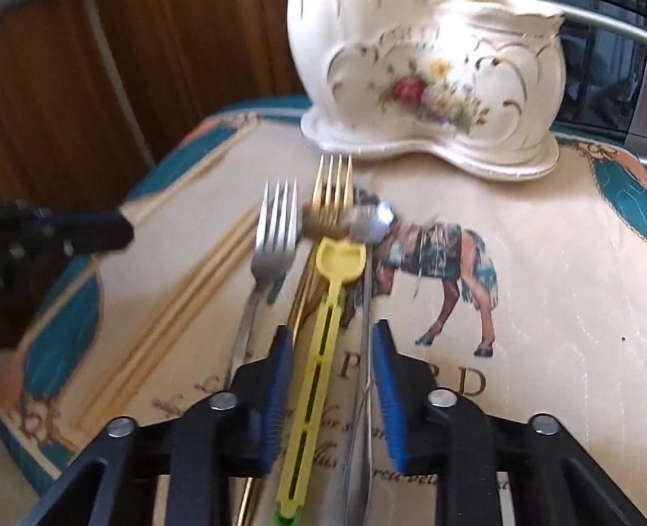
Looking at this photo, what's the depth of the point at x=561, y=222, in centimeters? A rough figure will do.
Approx. 18 centimeters
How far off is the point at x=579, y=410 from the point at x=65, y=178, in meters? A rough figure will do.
Approx. 0.61 meters
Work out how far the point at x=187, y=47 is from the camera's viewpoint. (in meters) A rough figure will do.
Approx. 0.42 meters
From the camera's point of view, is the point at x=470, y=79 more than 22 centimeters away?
No
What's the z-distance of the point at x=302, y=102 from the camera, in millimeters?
Approx. 318 millimeters
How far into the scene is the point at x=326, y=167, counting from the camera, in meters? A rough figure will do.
Approx. 0.24 meters
